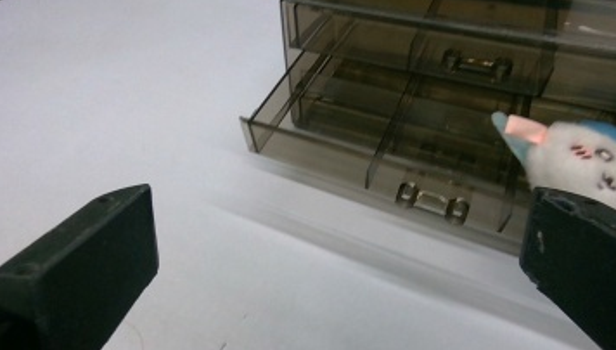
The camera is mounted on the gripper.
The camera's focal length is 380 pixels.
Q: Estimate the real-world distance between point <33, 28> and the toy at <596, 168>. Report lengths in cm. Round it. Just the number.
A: 56
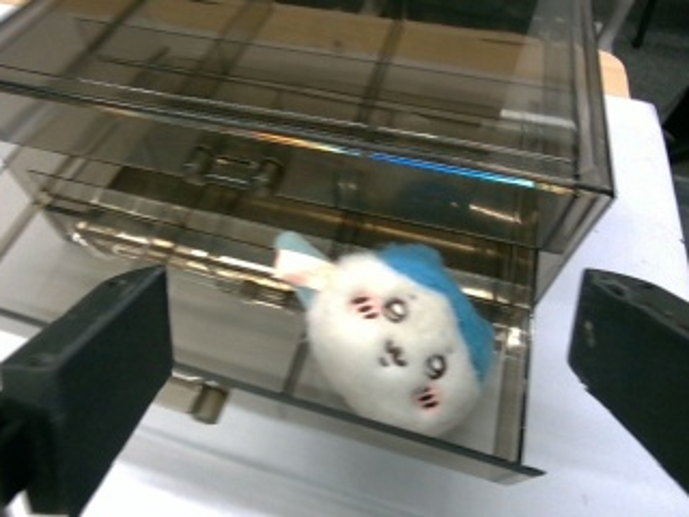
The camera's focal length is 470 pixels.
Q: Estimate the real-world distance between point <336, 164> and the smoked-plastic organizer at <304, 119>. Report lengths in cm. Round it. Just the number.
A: 2
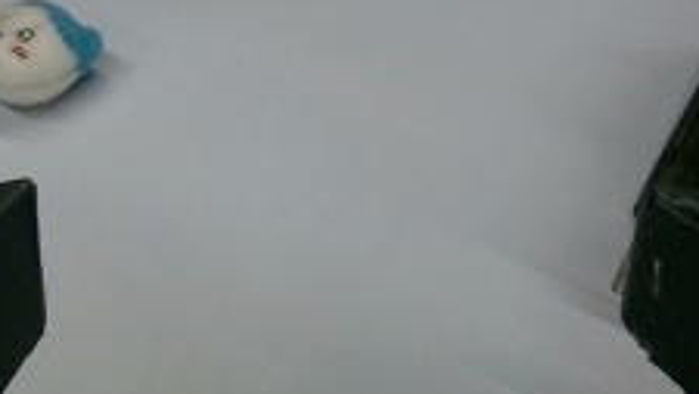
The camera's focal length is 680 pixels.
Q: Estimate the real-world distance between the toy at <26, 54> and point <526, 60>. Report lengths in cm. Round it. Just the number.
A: 23
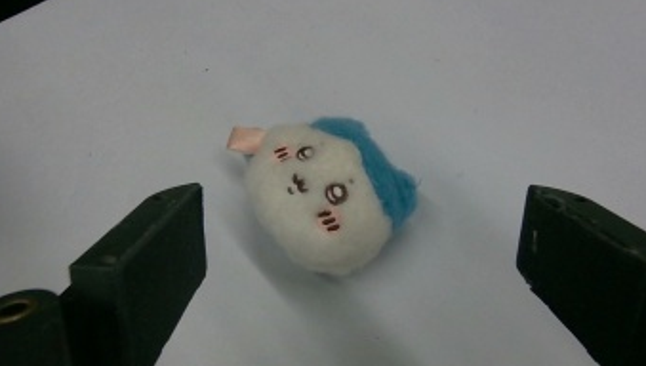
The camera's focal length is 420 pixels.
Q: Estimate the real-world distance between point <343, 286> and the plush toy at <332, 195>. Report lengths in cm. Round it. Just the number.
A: 4
